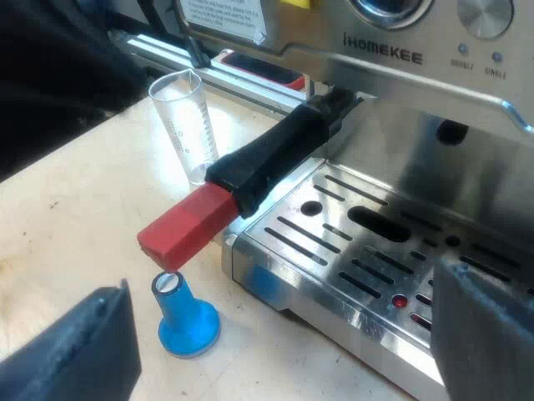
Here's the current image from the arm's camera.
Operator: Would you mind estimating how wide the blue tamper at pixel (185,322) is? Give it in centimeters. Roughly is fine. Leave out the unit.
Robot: 5
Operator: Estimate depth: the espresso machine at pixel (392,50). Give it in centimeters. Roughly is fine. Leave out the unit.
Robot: 21
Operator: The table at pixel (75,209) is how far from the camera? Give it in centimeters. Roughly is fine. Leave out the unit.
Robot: 58
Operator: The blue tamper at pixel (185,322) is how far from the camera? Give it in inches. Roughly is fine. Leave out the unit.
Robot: 16
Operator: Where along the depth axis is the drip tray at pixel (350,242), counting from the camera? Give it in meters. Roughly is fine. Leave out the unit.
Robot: 0.40
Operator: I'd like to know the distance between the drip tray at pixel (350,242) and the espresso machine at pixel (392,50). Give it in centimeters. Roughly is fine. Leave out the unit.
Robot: 21
